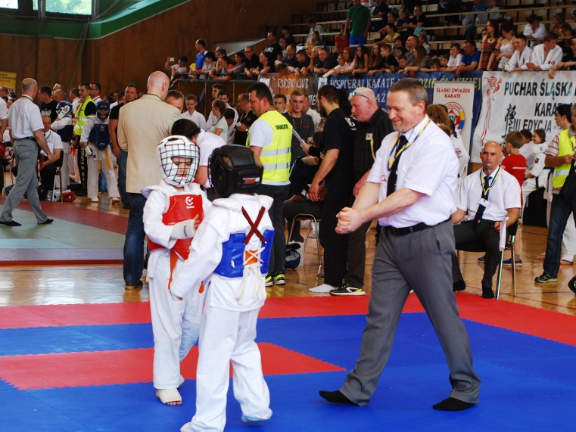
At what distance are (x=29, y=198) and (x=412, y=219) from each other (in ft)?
24.7

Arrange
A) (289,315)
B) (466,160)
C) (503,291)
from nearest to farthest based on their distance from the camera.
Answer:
(289,315) < (503,291) < (466,160)

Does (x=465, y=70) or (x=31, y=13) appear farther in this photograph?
(x=31, y=13)

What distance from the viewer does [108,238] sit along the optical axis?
33.5ft

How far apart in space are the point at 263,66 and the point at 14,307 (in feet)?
46.5

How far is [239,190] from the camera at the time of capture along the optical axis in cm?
384

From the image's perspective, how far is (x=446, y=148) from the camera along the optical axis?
173 inches

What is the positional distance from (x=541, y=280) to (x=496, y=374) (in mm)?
3783

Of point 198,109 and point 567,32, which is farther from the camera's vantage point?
point 198,109

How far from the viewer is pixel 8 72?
23094 millimetres

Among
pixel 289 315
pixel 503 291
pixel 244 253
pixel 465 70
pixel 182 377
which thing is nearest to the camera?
pixel 244 253

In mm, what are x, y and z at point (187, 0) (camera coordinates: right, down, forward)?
(-2915, -6246, 24981)

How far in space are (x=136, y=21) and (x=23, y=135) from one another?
14.6 metres

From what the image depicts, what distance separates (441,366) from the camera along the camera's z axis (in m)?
5.34

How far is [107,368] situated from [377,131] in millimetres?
3297

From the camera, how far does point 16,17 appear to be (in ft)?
76.1

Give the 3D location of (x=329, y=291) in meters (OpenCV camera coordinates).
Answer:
(0.37, 0.68, 7.74)

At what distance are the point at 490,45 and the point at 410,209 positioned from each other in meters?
11.3

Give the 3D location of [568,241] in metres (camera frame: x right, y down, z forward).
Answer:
(3.29, 0.30, 10.21)

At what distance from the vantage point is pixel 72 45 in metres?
24.1

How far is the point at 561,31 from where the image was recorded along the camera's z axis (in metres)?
14.8

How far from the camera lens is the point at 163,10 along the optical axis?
975 inches

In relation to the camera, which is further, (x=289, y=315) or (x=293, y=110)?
(x=293, y=110)
